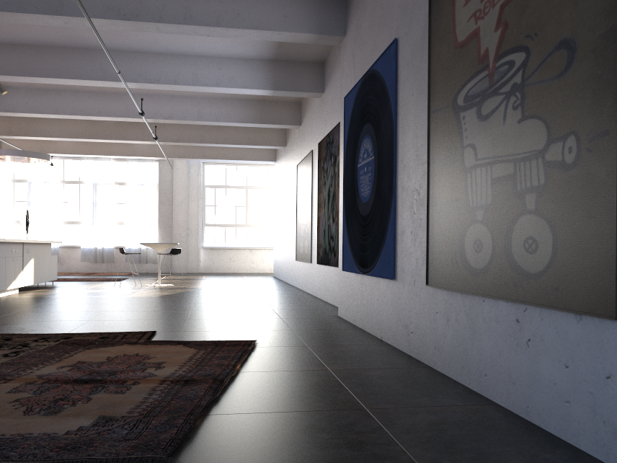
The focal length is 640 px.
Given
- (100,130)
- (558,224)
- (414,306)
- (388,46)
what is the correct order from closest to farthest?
(558,224)
(414,306)
(388,46)
(100,130)

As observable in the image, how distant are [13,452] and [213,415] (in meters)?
0.96

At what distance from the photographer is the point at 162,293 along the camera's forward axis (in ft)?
38.5

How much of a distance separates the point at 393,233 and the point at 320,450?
3098 millimetres

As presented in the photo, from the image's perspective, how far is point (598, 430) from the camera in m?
2.54

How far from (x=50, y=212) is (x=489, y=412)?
2009 centimetres

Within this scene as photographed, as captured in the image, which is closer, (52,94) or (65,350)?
(65,350)

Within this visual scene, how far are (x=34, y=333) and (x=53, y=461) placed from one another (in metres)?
4.08

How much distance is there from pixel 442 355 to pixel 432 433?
1.48 m

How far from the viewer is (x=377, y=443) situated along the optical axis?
9.05ft

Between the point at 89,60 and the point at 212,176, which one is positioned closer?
the point at 89,60

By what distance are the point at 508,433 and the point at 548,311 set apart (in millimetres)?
596

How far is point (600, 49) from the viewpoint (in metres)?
2.57

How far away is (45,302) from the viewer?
32.0 ft

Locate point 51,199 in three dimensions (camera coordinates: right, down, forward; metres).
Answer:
(-8.31, -1.03, 21.07)

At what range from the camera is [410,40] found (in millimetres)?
5218

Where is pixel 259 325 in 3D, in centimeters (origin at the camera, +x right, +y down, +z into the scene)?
(-54, 103, 700)

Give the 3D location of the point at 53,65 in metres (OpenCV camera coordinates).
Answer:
(-3.97, -2.58, 10.20)

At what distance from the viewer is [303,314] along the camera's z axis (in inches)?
325

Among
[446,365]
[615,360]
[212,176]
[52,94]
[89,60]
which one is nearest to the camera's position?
[615,360]

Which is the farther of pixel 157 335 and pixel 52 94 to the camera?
pixel 52 94

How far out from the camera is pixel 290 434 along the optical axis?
2.89 metres

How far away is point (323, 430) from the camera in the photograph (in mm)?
2959
